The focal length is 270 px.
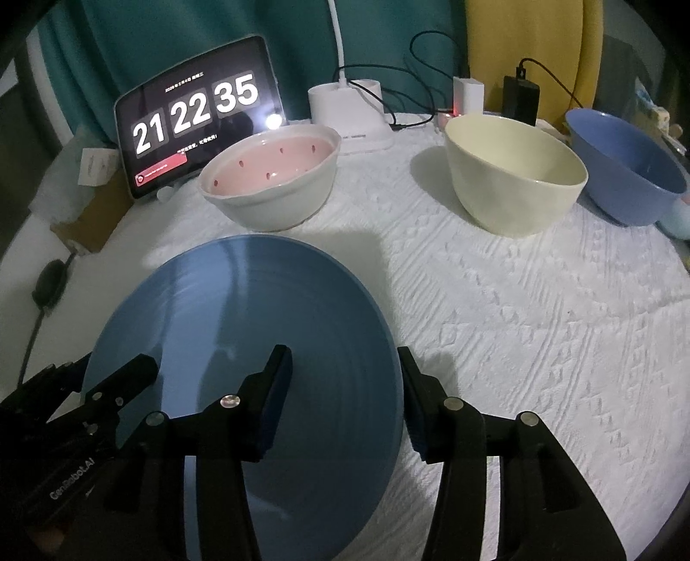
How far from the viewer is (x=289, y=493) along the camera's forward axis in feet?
0.298

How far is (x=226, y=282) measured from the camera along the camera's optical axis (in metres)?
0.163

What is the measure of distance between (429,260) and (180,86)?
1.241ft

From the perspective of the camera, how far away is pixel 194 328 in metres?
0.155

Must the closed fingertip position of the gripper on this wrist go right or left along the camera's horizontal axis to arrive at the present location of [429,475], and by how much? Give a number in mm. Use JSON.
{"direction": "right", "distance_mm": 41}

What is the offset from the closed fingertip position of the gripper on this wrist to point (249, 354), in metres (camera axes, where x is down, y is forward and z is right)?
(0.005, 0.012, -0.054)

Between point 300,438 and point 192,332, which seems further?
point 192,332

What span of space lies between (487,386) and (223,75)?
41.9 cm

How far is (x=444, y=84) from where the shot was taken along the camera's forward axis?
11.09 inches

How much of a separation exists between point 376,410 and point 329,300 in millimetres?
58

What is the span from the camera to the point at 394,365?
94mm

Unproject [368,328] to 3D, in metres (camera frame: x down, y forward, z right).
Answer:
(0.020, 0.111, 0.011)

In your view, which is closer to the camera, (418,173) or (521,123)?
(521,123)

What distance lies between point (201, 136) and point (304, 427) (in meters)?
0.345

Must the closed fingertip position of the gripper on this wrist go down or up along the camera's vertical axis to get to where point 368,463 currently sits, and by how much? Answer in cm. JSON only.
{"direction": "down", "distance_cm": 3.3}

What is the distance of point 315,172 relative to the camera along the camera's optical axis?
0.160 m

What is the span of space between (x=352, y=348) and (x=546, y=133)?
237mm

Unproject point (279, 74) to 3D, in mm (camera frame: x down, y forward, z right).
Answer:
(-313, 303, -94)

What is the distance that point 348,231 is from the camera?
19.9 centimetres

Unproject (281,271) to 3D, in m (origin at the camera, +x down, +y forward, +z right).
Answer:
(-0.005, 0.150, -0.034)

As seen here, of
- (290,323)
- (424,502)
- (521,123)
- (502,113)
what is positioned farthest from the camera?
(502,113)

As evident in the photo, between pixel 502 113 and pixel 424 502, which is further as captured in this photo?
pixel 502 113

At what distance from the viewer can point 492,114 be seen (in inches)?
10.76

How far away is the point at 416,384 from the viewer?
0.087m

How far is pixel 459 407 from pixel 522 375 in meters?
0.078

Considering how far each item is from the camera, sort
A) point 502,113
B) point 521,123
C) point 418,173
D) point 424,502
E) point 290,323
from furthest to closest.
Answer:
point 502,113
point 418,173
point 521,123
point 290,323
point 424,502

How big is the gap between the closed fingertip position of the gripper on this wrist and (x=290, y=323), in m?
0.034
